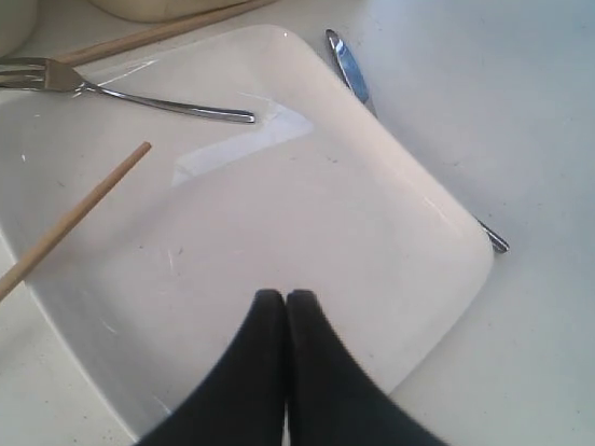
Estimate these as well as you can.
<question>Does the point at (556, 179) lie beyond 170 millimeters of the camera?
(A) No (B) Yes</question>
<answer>B</answer>
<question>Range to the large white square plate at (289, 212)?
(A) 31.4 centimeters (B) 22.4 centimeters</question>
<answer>A</answer>
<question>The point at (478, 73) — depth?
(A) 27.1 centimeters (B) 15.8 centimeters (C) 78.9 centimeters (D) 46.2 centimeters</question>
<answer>D</answer>
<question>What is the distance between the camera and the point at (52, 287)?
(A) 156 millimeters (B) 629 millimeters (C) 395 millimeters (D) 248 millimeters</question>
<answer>D</answer>
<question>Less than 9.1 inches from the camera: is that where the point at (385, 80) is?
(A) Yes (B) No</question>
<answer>B</answer>
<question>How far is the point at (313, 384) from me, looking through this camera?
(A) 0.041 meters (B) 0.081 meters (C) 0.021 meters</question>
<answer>B</answer>
